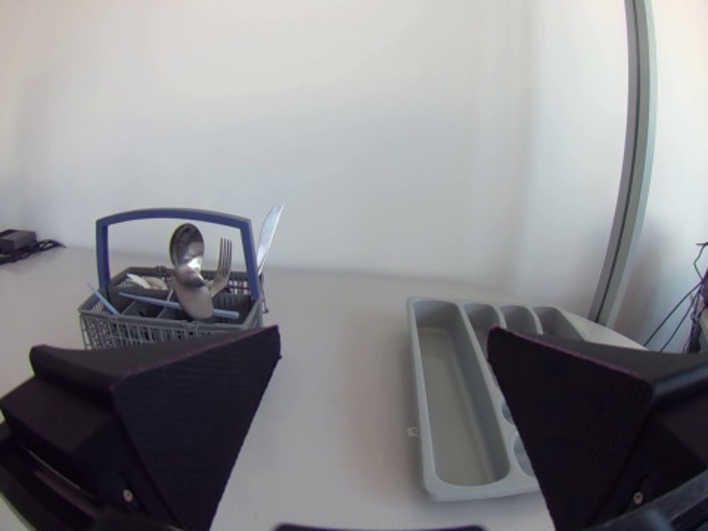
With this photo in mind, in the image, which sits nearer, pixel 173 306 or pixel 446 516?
pixel 446 516

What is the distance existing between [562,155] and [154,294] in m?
0.903

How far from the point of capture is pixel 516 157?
2.331 ft

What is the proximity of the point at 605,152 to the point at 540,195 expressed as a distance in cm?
25.4

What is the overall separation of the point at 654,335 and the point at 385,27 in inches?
47.33

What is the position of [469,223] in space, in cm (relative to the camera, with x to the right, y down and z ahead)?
(27.7, -10.0, 76.9)

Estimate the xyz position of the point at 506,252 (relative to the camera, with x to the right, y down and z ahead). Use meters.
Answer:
(0.387, -0.029, 0.792)

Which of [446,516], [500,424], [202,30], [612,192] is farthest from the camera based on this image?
[612,192]

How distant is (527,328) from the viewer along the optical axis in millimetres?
502

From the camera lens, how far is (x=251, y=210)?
77.1 centimetres

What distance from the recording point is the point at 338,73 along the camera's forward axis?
2.174 feet

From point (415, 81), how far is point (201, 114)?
1.685 feet

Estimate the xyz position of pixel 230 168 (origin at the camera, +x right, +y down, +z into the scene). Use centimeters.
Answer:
(-29.7, -22.5, 74.0)

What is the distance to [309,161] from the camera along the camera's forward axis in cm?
73.3

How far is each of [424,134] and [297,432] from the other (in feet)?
2.114

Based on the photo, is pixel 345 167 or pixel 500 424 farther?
pixel 345 167

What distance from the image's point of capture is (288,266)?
2.670ft

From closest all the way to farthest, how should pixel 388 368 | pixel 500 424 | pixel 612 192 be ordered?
pixel 500 424 → pixel 388 368 → pixel 612 192

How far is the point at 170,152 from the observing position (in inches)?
28.56

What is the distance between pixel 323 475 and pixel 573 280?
86.1cm

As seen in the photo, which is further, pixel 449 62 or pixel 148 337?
pixel 449 62

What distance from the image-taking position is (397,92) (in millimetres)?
674

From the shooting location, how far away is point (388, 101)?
68.2 centimetres
